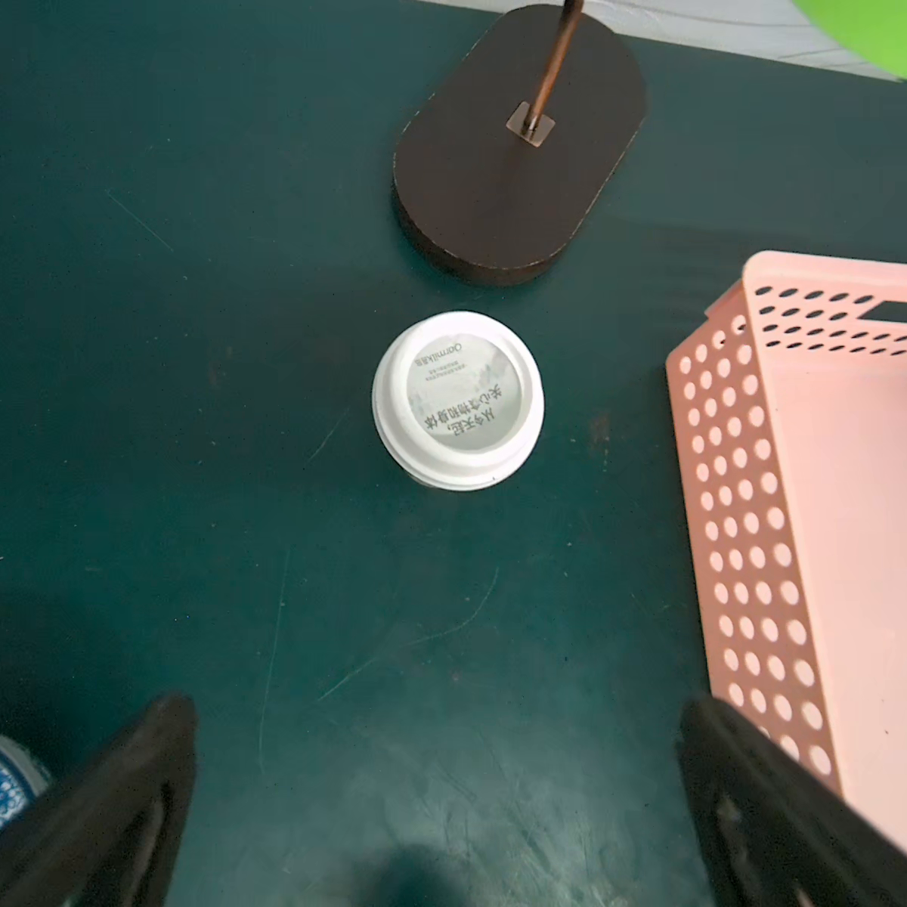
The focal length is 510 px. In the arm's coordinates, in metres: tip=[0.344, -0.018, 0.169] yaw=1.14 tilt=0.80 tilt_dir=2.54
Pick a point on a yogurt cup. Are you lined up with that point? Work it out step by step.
Yogurt cup: at (455, 385)
Spot straight below the gripper: (384, 658)
Offset right in the image ≈ 0.021 m
Offset up in the image ≈ 0.102 m
Image right, in the arm's axes = (cos(yaw), sin(yaw)) = (cos(1.14), sin(1.14)) = (0.418, 0.909)
Image up, in the arm's axes = (-sin(yaw), cos(yaw)) = (-0.909, 0.418)
Move = offset right · image right + offset up · image up = 0.021 · (0.418, 0.909) + 0.102 · (-0.909, 0.418) = (-0.084, 0.062) m
Goal = tip + move = (0.344, -0.018) + (-0.084, 0.062) = (0.260, 0.044) m
Distance to move = √((-0.084)² + 0.062²) = 0.104 m
Lined up (within 0.02 m)? 0.104 ≥ 0.02, so no
